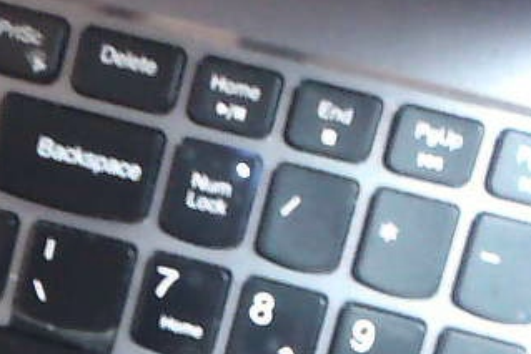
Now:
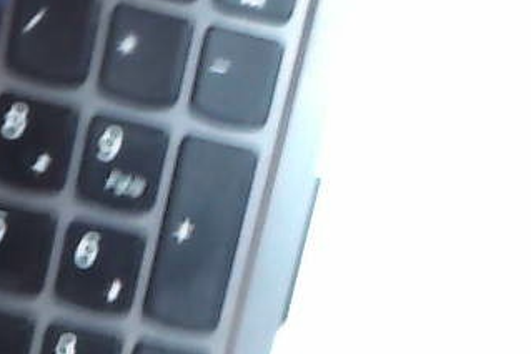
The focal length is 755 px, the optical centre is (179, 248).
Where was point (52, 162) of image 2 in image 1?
[295, 352]
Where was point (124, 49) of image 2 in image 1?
[382, 235]
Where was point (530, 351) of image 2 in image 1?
out of view
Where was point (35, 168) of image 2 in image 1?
out of view
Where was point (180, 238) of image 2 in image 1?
out of view
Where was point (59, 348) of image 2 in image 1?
out of view
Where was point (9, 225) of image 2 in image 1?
out of view
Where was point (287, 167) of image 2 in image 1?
out of view
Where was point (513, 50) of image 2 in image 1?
out of view
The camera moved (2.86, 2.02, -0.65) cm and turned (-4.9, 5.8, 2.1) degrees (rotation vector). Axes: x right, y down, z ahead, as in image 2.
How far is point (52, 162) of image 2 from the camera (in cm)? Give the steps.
Match in image 1: (295, 352)
Lens distortion: small
With the camera's turn undone = (295, 352) rotated by (4.9, -5.8, -2.1) degrees = (220, 283)
Disparity in x = 220 - 52 = 168 px
Pixels from centre = 220 - 179 = 41 px
Depth = (focal length * move right - pixels from centre * move ahead) / disparity = (755 * 2.86 - 41 * (-0.65)) / 168 = (2159.3 - (-26.65)) / 168 = 2185.95 / 168 = 13.0 cm
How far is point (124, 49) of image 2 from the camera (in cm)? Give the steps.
Match in image 1: (382, 235)
Lens distortion: small
With the camera's turn undone = (382, 235) rotated by (4.9, -5.8, -2.1) degrees = (301, 165)
Disparity in x = 301 - 124 = 177 px
Pixels from centre = 301 - 179 = 122 px
Depth = (focal length * move right - pixels from centre * move ahead) / disparity = (755 * 2.86 - 122 * (-0.65)) / 177 = (2159.3 - (-79.3)) / 177 = 2238.6 / 177 = 12.6 cm
